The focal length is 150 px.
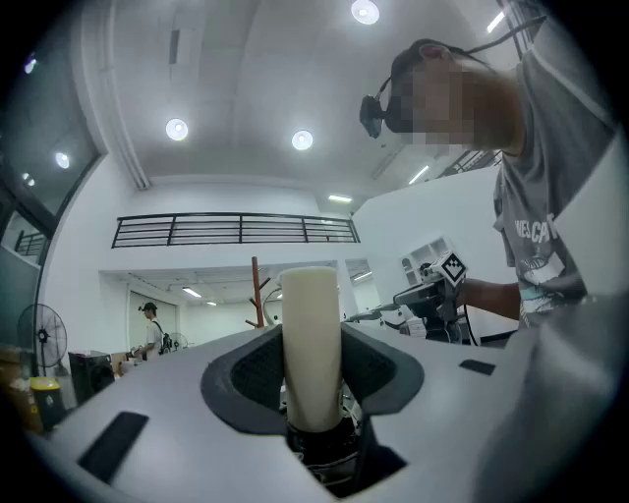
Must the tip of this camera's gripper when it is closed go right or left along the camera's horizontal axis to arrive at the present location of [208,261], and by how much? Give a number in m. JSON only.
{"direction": "left", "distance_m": 1.881}

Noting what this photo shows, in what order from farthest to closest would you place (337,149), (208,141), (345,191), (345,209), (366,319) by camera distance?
1. (345,209)
2. (345,191)
3. (337,149)
4. (208,141)
5. (366,319)

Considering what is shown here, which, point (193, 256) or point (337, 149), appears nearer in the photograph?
point (193, 256)

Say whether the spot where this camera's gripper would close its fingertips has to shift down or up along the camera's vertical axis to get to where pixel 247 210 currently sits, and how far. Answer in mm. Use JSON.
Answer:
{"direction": "up", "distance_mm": 1037}

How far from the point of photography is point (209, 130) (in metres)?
2.641

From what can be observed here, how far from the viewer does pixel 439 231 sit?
80.95 inches

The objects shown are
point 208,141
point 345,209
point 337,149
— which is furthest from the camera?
point 345,209

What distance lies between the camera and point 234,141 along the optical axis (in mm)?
3153

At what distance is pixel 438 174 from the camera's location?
5.174m

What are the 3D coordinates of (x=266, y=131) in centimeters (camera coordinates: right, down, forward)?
(-118.8, -315.9, 316.6)

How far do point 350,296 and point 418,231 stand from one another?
1.927 metres

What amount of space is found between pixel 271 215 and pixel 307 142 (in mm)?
2018

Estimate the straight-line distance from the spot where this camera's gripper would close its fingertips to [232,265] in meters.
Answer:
2.815

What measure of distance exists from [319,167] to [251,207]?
269.1 cm

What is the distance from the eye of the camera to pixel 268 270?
3.427 meters

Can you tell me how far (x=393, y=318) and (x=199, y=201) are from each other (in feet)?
16.043

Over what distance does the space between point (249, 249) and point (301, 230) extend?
4.509 ft

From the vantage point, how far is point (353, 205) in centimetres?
658.7

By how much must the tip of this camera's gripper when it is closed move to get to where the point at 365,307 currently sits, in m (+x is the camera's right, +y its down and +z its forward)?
(2.634, 2.782, 6.816)

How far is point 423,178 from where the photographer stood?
18.303 ft

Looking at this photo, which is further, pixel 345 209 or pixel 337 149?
pixel 345 209

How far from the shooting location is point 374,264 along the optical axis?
3.493 metres

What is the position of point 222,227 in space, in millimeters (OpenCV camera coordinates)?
(-1930, -520, 2894)

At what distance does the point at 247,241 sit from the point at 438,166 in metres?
8.019

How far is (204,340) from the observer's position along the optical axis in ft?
18.109

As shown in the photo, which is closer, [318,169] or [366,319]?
[366,319]

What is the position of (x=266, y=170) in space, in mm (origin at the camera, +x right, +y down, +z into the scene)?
(-1352, -2421, 3998)
